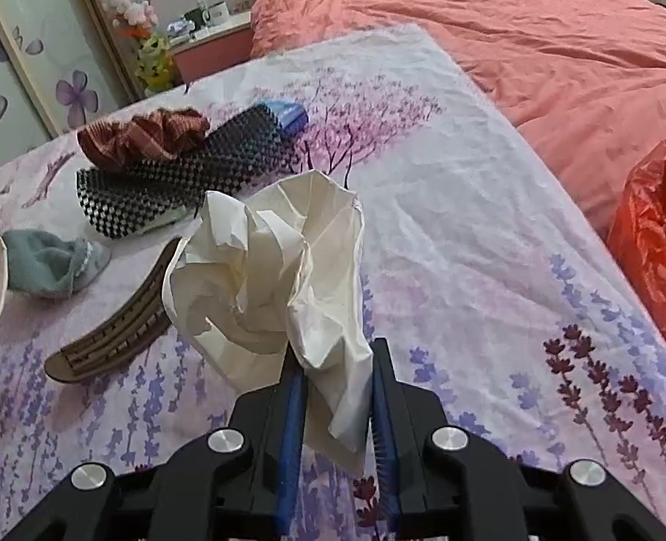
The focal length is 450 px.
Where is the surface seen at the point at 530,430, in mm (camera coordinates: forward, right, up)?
(142, 69, -57)

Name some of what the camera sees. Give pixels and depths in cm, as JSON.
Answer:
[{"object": "table", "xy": [487, 232], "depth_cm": 20.8}, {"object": "comb", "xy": [124, 331], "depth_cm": 21.6}]

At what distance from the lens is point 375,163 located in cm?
27.2

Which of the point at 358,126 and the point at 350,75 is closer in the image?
the point at 358,126

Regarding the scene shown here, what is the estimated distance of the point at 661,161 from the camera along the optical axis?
220 millimetres

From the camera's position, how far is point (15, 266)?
23.9cm

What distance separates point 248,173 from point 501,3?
1364 mm

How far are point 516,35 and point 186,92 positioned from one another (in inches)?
37.04

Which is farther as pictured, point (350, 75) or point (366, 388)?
point (350, 75)

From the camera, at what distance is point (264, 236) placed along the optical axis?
0.419 ft

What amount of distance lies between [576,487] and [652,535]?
0.017 meters

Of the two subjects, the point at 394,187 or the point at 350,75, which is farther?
the point at 350,75

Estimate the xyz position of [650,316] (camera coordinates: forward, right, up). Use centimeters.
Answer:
(16.0, 13.7, -2.2)

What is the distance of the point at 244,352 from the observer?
5.16 inches

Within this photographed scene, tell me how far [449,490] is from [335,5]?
5.742ft

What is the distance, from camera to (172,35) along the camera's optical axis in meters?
1.817

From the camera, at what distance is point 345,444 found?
0.105 meters

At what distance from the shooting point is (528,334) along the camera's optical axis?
0.547 feet
